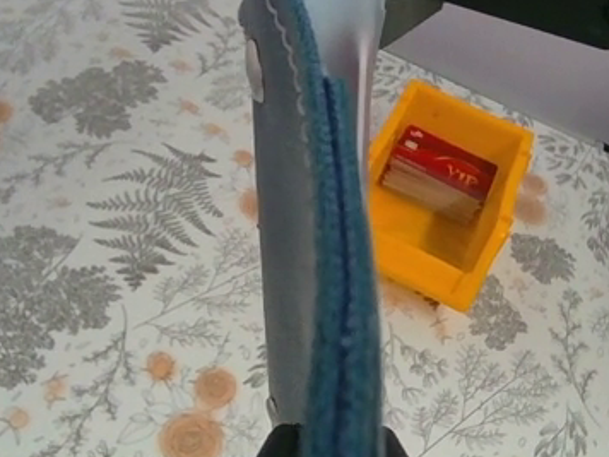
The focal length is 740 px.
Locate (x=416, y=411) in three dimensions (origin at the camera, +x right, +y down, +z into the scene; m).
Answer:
(0.078, 0.127, 0.519)

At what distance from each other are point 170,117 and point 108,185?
0.103 metres

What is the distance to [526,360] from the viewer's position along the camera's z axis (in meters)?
0.571

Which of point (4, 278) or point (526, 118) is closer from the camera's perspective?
point (4, 278)

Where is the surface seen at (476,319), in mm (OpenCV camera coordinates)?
(136, 71, 587)

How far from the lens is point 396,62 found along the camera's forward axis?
80.7 centimetres

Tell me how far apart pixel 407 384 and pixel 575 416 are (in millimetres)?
130

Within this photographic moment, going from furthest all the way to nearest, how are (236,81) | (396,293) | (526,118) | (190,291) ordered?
(526,118), (236,81), (396,293), (190,291)

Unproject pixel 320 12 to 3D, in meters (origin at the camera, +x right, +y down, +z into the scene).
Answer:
(0.003, -0.036, 0.121)

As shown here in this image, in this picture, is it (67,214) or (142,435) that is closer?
(142,435)

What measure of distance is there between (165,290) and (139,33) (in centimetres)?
31.7

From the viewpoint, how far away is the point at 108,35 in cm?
72.3

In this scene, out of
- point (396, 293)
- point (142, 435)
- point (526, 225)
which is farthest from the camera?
point (526, 225)

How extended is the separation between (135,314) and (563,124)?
1.892 feet

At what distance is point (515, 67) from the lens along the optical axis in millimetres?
840

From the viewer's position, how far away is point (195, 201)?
1.982 feet

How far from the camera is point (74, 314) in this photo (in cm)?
51.0

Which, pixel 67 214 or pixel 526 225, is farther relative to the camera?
pixel 526 225

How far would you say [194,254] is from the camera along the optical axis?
22.35 inches

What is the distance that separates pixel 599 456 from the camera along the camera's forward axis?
528mm

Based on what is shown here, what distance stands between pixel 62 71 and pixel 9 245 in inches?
8.24

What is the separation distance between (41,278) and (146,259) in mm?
74

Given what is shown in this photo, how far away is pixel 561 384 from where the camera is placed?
0.563 m
